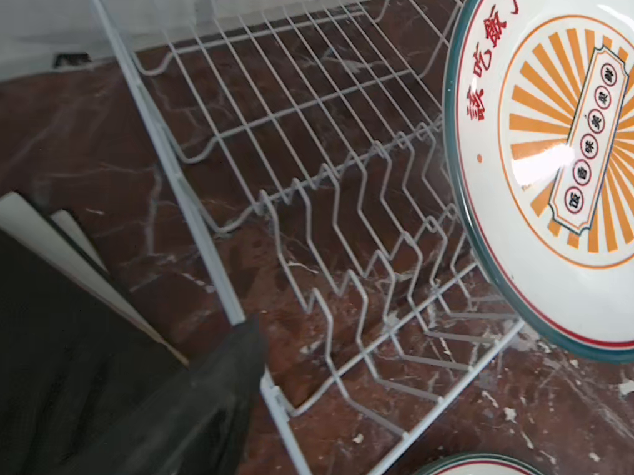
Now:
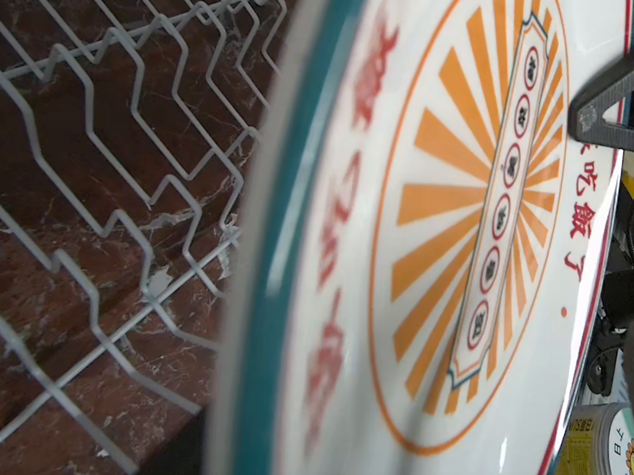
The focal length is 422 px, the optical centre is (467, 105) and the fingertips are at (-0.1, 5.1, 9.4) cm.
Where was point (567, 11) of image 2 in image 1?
out of view
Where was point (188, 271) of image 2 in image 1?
[410, 313]
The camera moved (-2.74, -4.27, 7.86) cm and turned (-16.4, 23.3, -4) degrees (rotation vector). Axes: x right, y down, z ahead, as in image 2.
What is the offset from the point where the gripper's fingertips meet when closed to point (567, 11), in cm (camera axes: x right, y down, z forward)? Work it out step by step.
In image 1: out of view, so can't triangulate
Estimated depth ~ 13.6 cm
Right of the camera ~ 3.2 cm
Down from the camera ~ -2.8 cm
From the fingertips = (right, down, depth) - fingertips = (3.2, -2.8, 13.6) - (-0.1, 5.1, 9.4) = (3.3, -7.9, 4.2) cm
Would closing now pinch that exact spot? no
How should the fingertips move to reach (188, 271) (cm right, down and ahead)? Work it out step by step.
In image 1: (410, 313)
Lens distortion: small
With the camera's turn undone = (410, 313) rotated by (16.4, -23.3, 4) degrees = (217, 186)
Shift in y = 186 - 271 = -85 px
Pixels from centre = 186 - 105 = 81 px
Depth = (focal length * move down - pixels from centre * move ahead) / shift = (422 * (-4.27) - 81 * 7.86) / (-85) = (-1801.94 - 636.66) / (-85) = -2438.6 / (-85) = 28.7 cm
Right of the camera ~ -19.1 cm
Down from the camera ~ 10.6 cm
From the fingertips = (right, down, depth) - fingertips = (-19.1, 10.6, 28.7) - (-0.1, 5.1, 9.4) = (-19.0, 5.5, 19.3) cm
Would closing now pinch that exact spot? no
